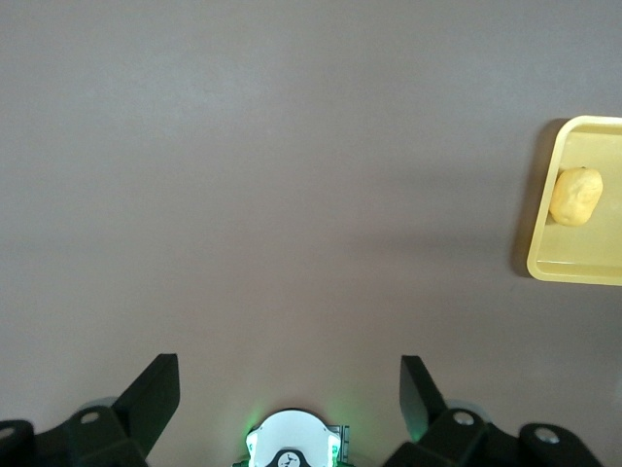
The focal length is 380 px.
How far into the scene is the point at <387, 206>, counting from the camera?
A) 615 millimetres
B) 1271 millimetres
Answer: A
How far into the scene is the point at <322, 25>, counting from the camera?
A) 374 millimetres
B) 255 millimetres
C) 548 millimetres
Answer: C
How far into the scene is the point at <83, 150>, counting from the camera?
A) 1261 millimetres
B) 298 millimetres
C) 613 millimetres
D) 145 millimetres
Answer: C
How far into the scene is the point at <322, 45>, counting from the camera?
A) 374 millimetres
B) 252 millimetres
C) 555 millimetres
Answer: C
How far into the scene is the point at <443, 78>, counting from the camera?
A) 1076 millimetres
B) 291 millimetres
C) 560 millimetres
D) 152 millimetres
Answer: C
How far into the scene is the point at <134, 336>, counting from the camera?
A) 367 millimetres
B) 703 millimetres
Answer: B
